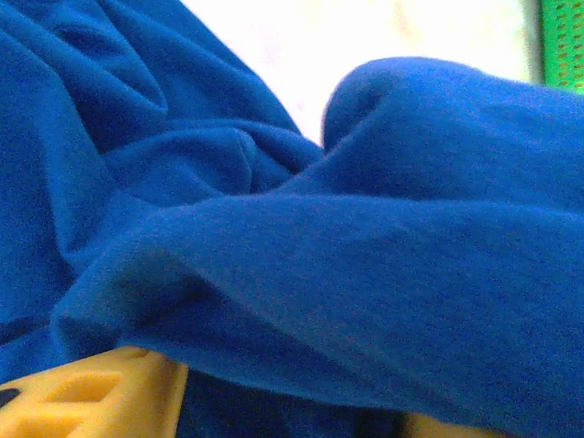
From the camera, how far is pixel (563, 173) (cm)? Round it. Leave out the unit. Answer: 6
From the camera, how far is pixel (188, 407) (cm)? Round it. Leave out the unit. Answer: 8
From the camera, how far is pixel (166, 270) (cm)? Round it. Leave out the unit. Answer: 7
